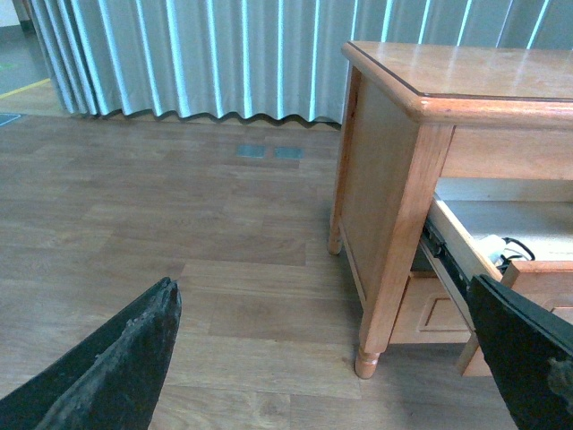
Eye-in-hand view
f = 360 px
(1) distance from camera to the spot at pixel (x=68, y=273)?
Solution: Approximately 90.5 cm
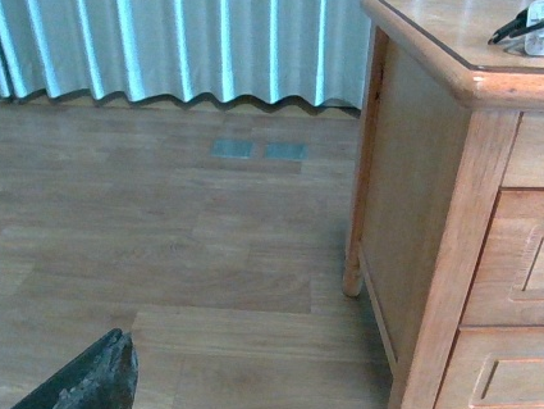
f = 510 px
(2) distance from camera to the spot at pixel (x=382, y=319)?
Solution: Approximately 70.3 cm
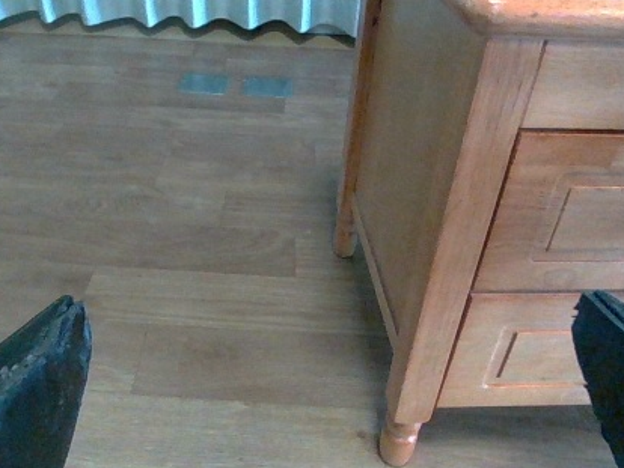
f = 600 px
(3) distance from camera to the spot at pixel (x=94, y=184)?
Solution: Approximately 113.6 cm
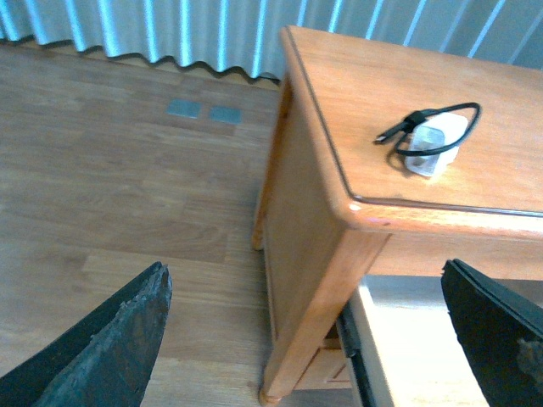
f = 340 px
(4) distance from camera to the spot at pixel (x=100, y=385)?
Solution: Approximately 6.5 cm
